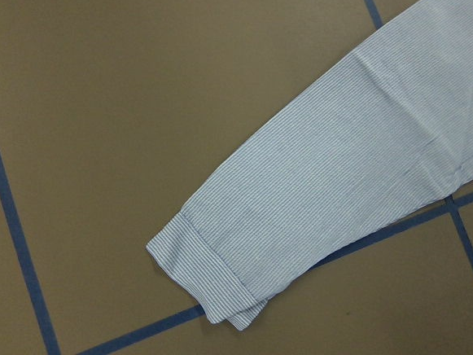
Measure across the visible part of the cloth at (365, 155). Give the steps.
Physical span ≈ 16.2 cm
Opposite edges: (316, 81), (405, 214)
Span in pixels = √((405 − 316)² + (214 − 81)²) = 160 px
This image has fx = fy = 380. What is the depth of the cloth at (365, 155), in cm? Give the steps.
Depth = focal length × physical span / span in pixels = 380 × 16.2 / 160 = 38.5 cm
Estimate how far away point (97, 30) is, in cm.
36.3
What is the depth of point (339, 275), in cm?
36.7
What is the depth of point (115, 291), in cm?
33.2
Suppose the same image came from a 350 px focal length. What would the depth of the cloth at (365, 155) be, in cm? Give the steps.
Depth = focal length × physical span / span in pixels = 350 × 16.2 / 160 = 35.4 cm
